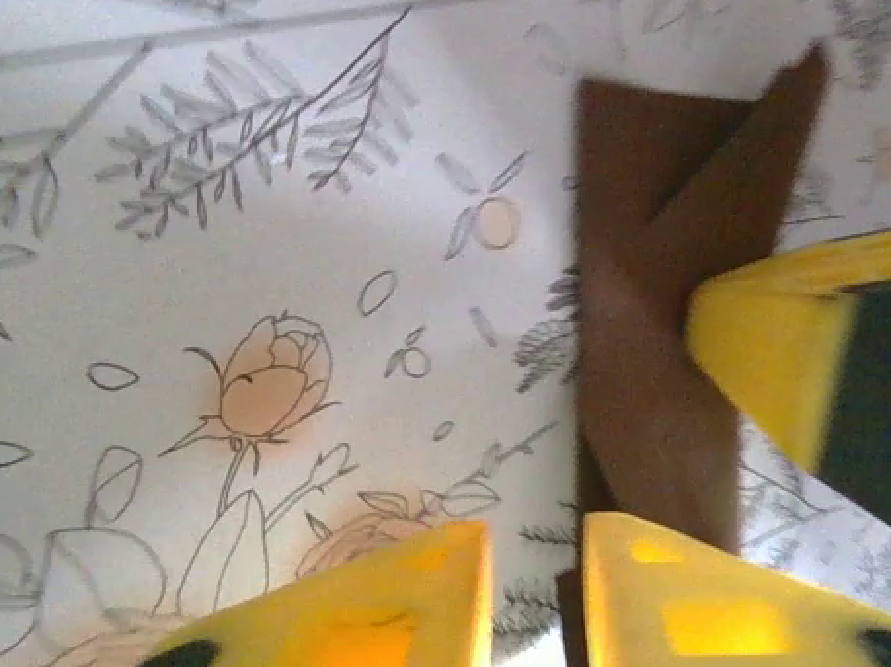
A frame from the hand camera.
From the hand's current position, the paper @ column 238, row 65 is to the left.
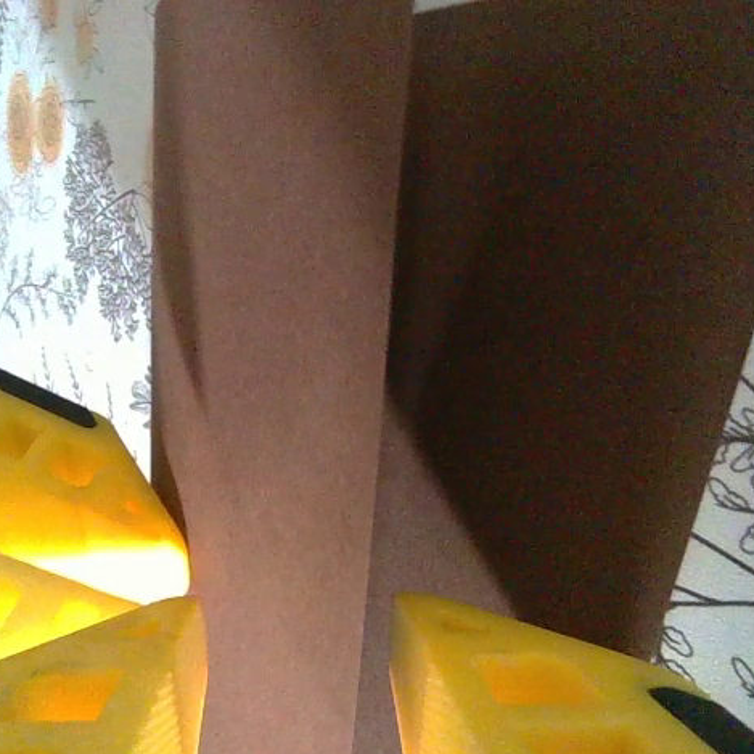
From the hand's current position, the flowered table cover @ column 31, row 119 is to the left.
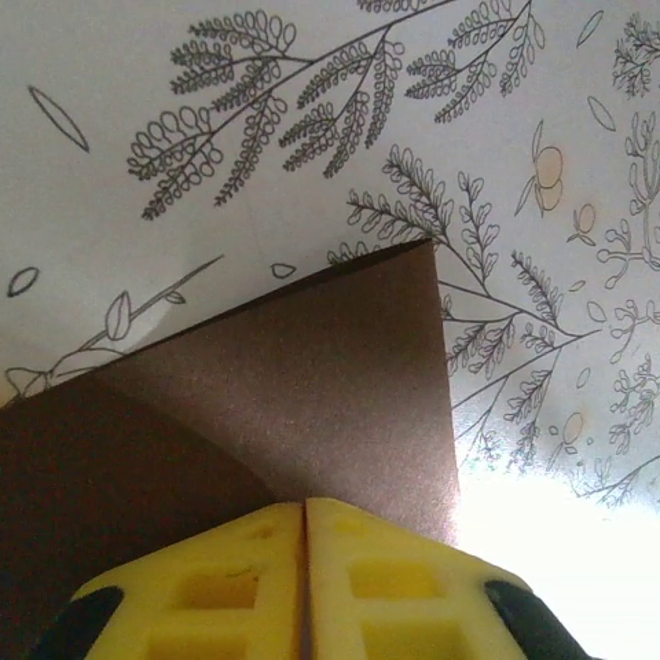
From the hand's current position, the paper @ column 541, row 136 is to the right.
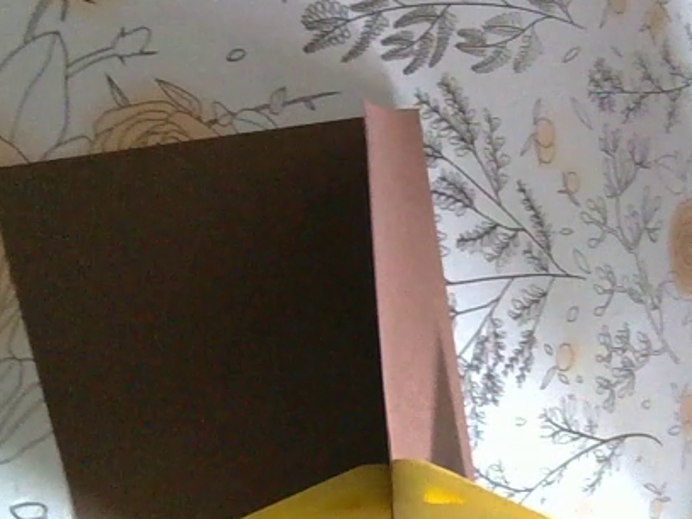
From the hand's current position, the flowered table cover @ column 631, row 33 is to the right.
